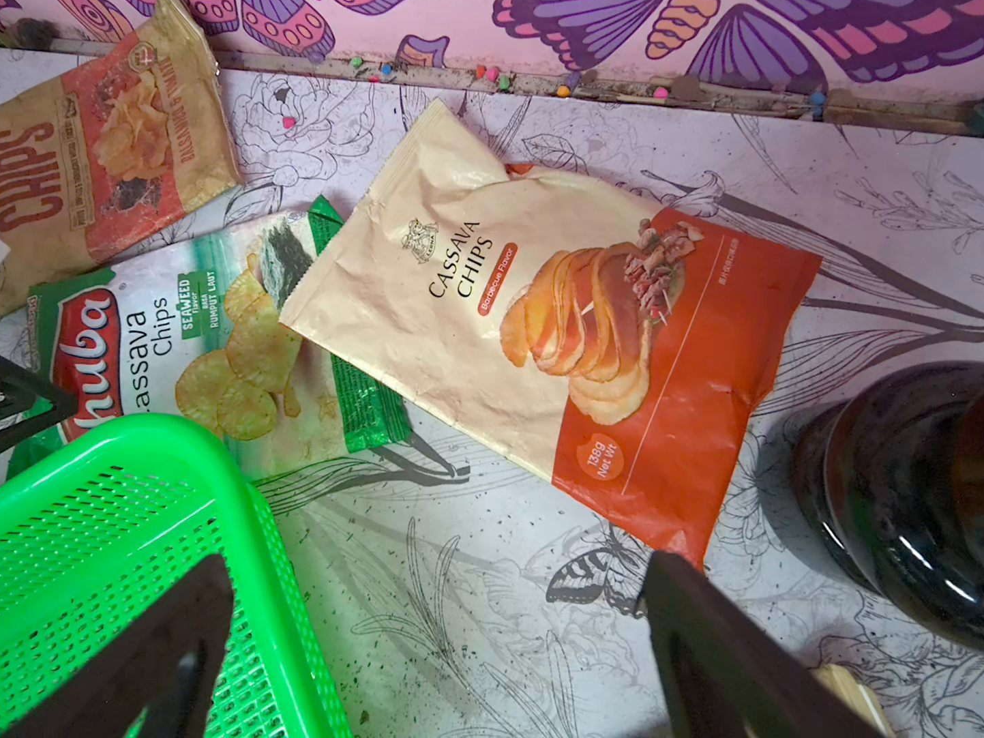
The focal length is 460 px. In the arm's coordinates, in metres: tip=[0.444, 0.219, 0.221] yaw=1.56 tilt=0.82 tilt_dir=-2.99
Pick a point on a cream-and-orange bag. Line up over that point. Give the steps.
Cream-and-orange bag: at (571, 318)
Spot straight below the gripper: (495, 525)
Error right in the picture: about 0.054 m
Error up in the picture: about 0.119 m
Picture right, in the arm's axes = (cos(yaw), sin(yaw)) = (cos(1.56), sin(1.56)) = (0.011, 1.000)
Picture up, in the arm's axes = (-sin(yaw), cos(yaw)) = (-1.000, 0.011)
Move = error right * picture right + error up * picture up = 0.054 * (0.011, 1.000) + 0.119 * (-1.000, 0.011) = (-0.118, 0.055) m
New position = tip + move = (0.444, 0.219) + (-0.118, 0.055) = (0.326, 0.274) m
Length of the move = sqrt((-0.118)^2 + 0.055^2) = 0.130 m
Lined up before the move (within 0.02 m)? 0.130 >= 0.02, so no
